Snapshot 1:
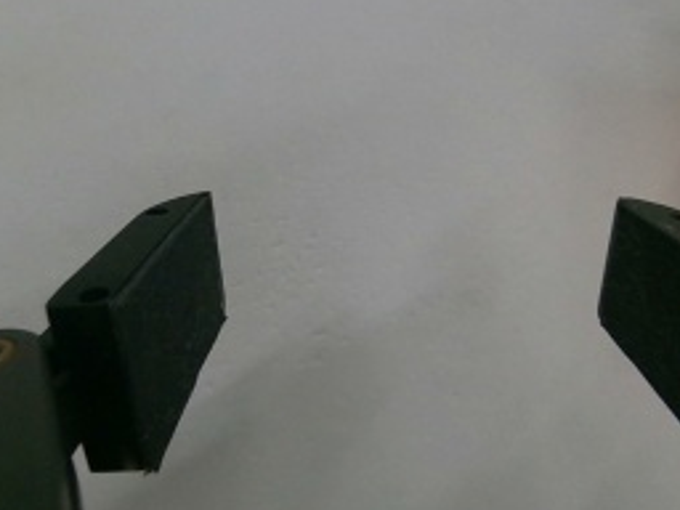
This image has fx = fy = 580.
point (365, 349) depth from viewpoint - 13.8cm
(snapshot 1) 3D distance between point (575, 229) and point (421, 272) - 4.8cm
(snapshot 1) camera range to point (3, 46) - 18.1cm
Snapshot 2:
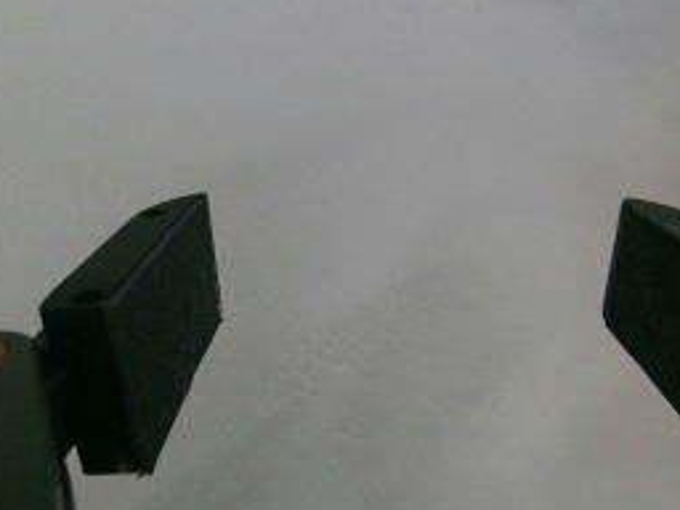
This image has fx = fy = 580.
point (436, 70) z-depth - 22.4cm
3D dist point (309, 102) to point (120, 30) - 8.1cm
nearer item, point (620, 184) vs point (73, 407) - point (73, 407)
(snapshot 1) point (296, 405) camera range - 13.1cm
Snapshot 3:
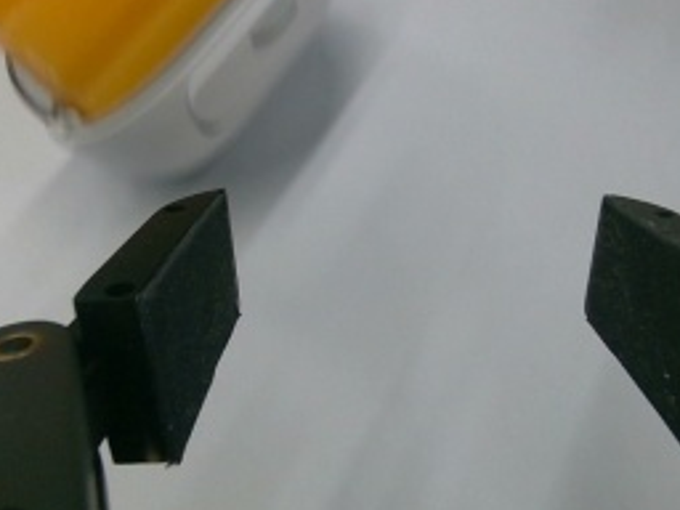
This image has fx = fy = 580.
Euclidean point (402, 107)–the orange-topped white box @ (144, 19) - 10.2cm
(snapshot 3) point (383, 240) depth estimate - 21.5cm
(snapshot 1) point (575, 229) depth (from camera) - 16.0cm
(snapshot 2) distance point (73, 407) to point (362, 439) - 9.0cm
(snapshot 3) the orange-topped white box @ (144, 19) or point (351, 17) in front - the orange-topped white box @ (144, 19)
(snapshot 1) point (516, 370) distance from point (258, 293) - 6.6cm
